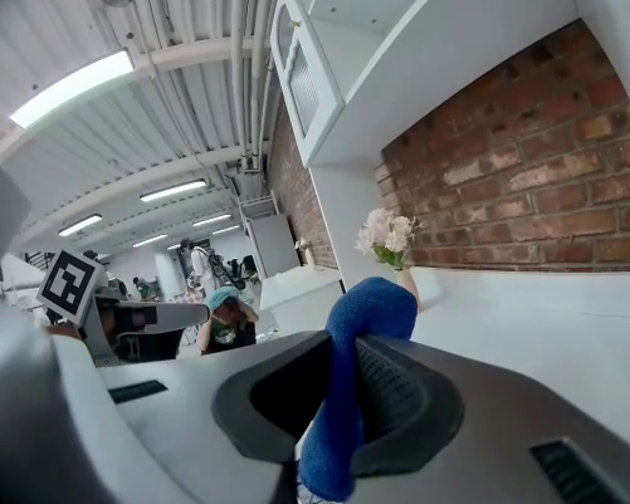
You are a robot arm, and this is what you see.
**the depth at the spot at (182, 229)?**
Close to 454 cm.

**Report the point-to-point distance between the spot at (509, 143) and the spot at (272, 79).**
Around 193 cm.

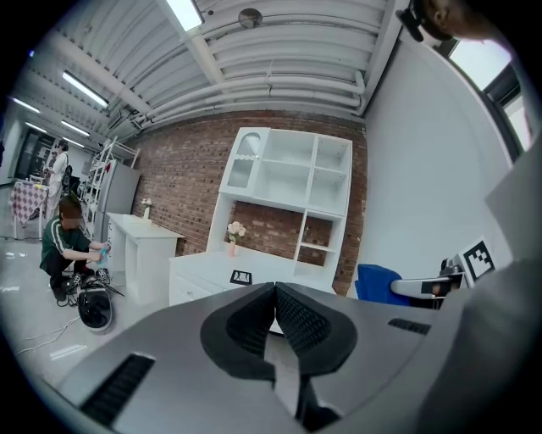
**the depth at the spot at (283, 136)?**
Close to 104 cm.

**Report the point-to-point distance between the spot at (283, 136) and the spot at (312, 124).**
Around 58 cm.

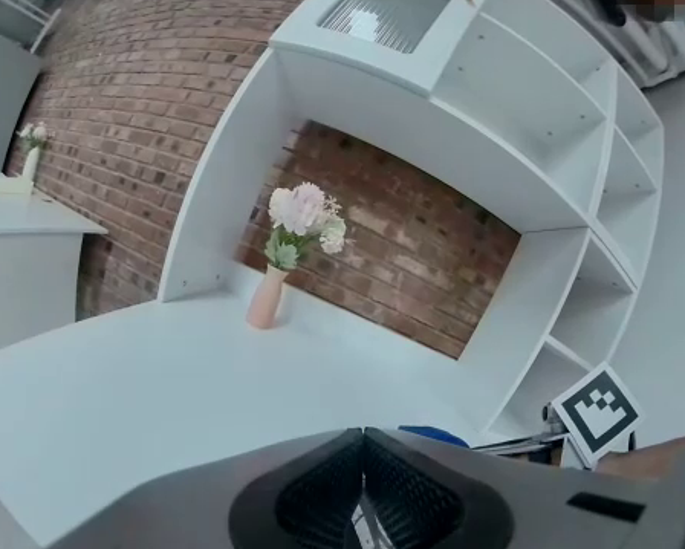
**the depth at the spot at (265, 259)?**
Close to 67 cm.

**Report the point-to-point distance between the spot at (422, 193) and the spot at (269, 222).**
Around 45 cm.

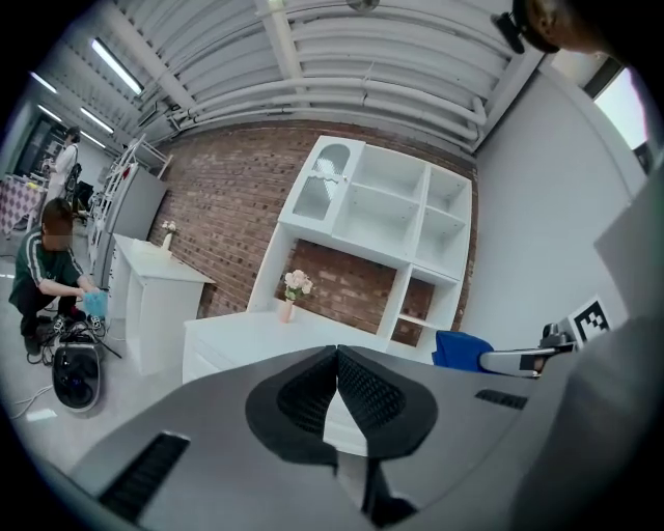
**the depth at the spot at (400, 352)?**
Close to 81 cm.

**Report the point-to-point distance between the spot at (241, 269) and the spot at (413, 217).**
Around 124 cm.

